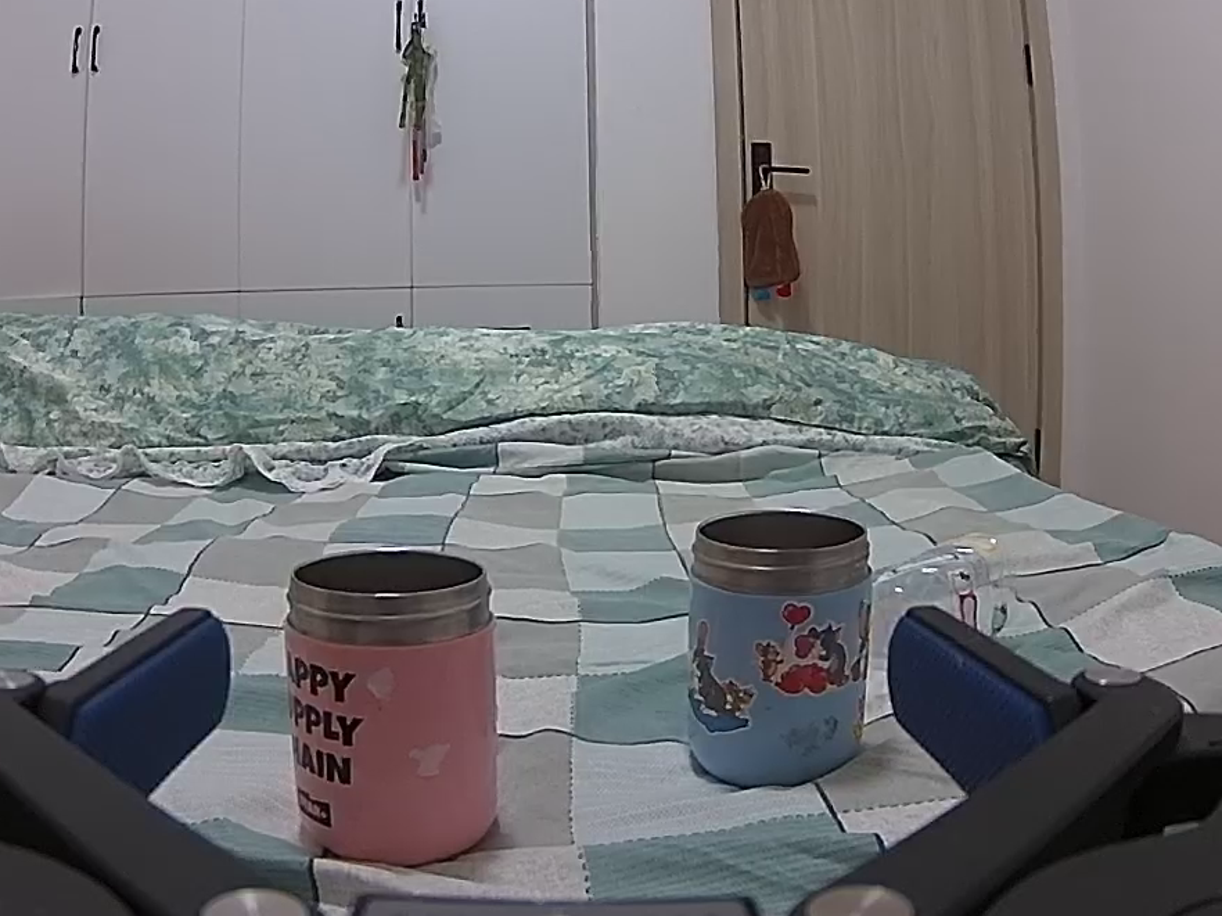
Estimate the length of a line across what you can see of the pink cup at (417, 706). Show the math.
Real size ≈ 7.7 cm
Opposite edges: (290, 713), (497, 703)
Apparent size = √((497 − 290)² + (713 − 703)²) = 207 px
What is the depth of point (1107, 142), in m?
2.251
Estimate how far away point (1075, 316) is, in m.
2.456
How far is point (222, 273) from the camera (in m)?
2.420
